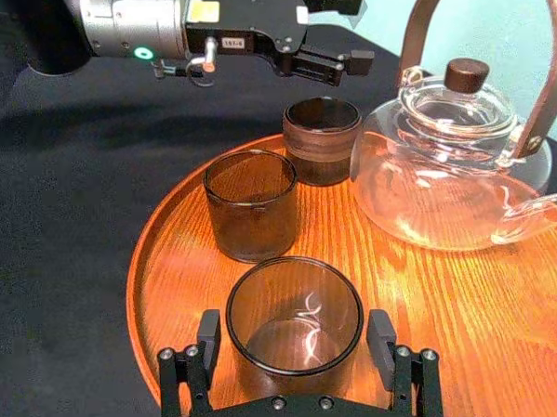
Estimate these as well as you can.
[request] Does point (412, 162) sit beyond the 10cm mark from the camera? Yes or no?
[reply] yes
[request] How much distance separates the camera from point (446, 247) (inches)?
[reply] roughly 10.3in
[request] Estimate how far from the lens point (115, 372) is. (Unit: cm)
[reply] roughly 21.7cm
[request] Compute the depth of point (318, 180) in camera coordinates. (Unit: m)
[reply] roughly 0.339m
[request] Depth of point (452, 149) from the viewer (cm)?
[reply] roughly 24.0cm
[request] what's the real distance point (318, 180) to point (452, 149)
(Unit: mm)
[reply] roughly 126mm
